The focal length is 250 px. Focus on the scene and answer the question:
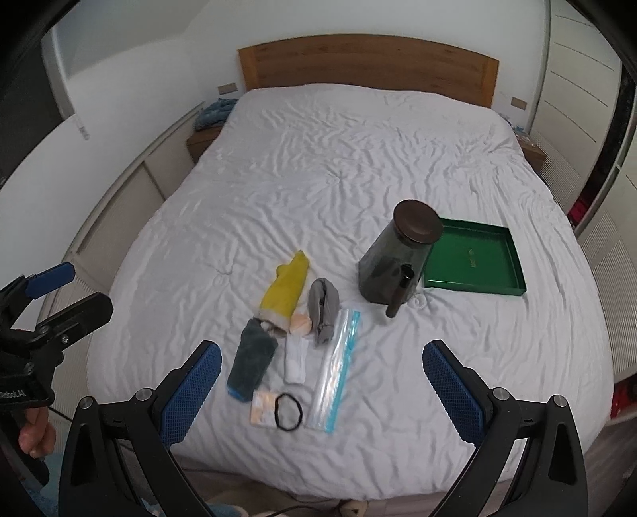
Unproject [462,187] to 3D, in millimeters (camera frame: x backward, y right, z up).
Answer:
(-799, 545, 301)

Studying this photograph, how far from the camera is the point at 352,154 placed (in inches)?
36.31

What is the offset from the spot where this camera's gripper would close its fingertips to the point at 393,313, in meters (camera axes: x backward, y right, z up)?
(-0.358, 0.150, -0.060)

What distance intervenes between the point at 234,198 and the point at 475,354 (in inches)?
35.20

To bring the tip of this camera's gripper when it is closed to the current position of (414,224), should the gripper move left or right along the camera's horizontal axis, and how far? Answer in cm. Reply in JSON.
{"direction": "right", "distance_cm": 16.4}

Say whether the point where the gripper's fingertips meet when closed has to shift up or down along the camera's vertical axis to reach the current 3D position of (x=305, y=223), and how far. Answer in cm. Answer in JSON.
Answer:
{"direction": "up", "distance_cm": 16.2}

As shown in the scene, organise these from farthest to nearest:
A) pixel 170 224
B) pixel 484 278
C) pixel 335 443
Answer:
pixel 170 224 → pixel 484 278 → pixel 335 443

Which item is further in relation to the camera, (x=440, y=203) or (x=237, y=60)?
(x=237, y=60)

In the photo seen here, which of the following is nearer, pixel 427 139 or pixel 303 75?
pixel 427 139

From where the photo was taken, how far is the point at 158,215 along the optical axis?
897 mm

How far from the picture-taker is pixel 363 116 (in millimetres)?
1134

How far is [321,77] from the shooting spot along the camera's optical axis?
146.8 cm

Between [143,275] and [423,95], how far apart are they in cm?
174.8

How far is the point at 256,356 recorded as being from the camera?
0.497m

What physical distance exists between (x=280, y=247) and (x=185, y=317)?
13.10 inches

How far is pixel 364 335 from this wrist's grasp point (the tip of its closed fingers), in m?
0.414

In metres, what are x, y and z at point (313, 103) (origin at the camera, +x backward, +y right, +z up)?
(-1.201, -0.029, 0.925)

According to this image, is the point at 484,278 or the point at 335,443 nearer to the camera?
the point at 335,443

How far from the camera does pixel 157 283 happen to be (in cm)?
70.0

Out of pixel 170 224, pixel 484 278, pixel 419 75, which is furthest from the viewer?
pixel 419 75

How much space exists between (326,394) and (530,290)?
0.637m

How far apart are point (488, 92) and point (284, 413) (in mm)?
2292

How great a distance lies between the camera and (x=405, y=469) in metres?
0.345

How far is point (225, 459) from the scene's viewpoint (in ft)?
1.304

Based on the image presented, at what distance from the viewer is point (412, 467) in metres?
0.345

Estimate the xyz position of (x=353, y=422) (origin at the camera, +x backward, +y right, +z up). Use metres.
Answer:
(-0.412, 0.067, -0.302)

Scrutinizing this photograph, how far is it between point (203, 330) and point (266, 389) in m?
0.232
